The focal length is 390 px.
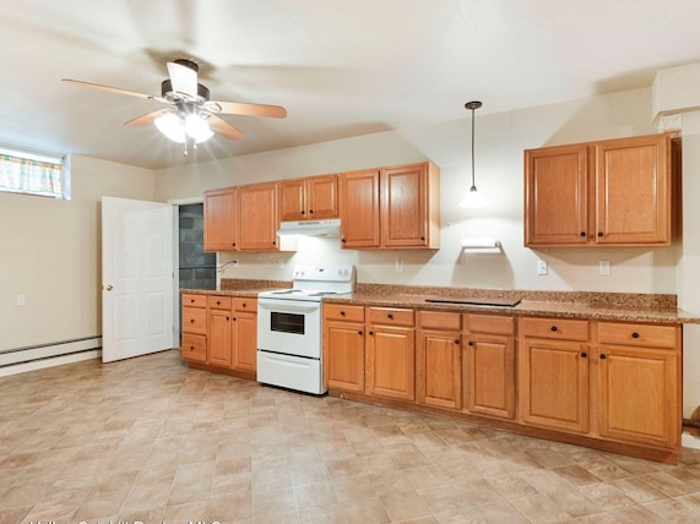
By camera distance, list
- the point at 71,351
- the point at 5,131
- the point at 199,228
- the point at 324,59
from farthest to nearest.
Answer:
1. the point at 199,228
2. the point at 71,351
3. the point at 5,131
4. the point at 324,59

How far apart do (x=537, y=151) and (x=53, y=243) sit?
5.41 metres

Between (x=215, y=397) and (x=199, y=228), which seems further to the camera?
(x=199, y=228)

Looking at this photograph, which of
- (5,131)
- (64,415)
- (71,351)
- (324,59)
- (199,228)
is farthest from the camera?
(199,228)

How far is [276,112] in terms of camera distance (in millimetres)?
2637

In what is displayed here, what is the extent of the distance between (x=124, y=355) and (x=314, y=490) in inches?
154

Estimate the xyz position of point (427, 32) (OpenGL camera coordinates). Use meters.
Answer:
(0.45, 1.34, -2.25)

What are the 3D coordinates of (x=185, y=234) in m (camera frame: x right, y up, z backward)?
(-2.53, 0.43, -6.08)

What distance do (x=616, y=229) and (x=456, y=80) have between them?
1.57m

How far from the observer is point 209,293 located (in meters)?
4.44

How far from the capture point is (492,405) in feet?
9.41

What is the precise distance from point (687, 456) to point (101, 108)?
517cm

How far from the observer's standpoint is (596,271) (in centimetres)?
304

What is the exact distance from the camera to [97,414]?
3.27m

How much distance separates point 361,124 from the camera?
3.82 meters

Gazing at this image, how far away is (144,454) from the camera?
8.53 ft

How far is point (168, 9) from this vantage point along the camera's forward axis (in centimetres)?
205

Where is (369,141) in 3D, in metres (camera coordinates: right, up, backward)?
(0.21, 1.28, -4.11)

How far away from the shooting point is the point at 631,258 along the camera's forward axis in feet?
9.57

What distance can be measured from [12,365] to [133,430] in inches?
101

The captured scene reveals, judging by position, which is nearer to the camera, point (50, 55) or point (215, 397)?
point (50, 55)

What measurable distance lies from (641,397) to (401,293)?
6.74ft

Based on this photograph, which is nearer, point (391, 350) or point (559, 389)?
point (559, 389)
